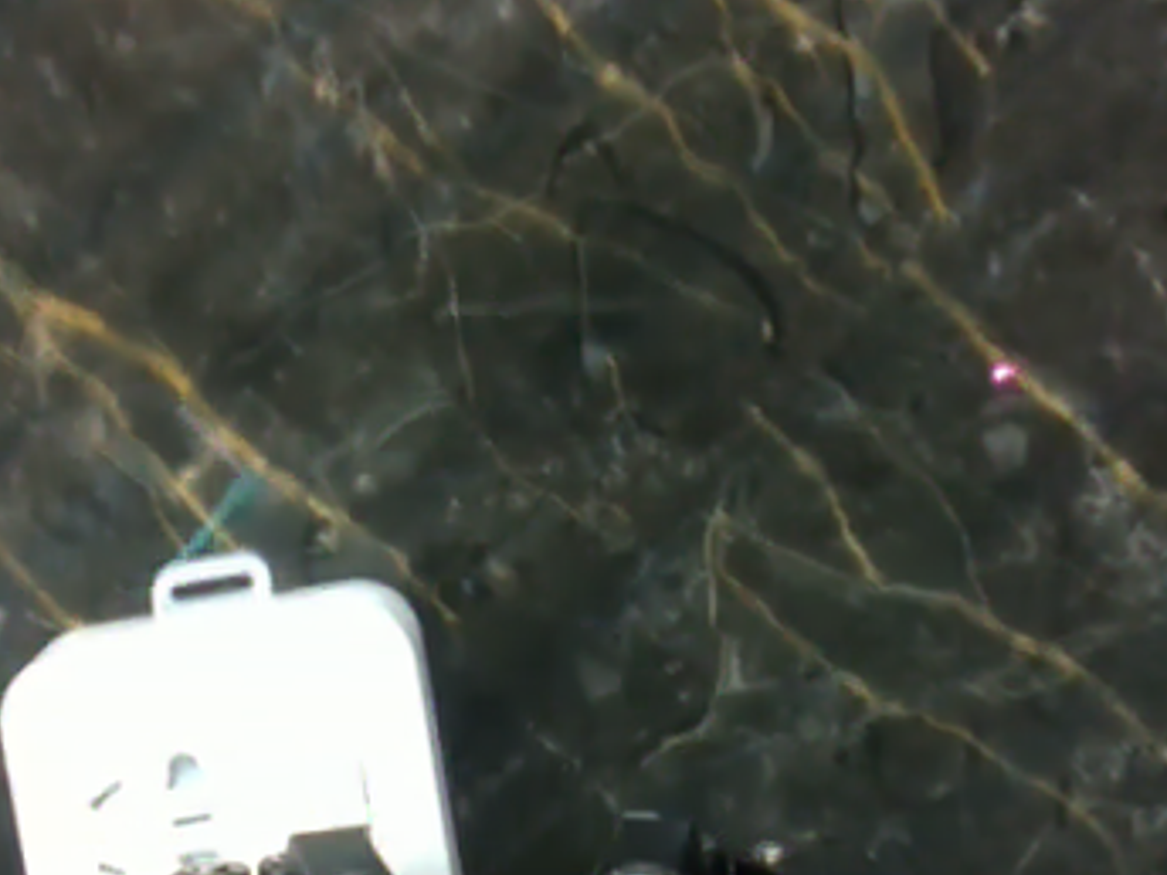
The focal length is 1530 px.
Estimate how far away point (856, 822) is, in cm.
29.3
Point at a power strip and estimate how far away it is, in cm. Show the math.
Position in the image: (228, 761)
Edge pixels: (11, 787), (431, 710)
Size in the image = sqrt((431 - 11)^2 + (787 - 710)^2) = 427 px
Real size: about 7.2 cm
Depth = focal length * real size / size in the image = 1530 * 7.2 / 427 = 25.8 cm
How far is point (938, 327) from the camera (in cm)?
28.7
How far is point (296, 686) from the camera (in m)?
0.262
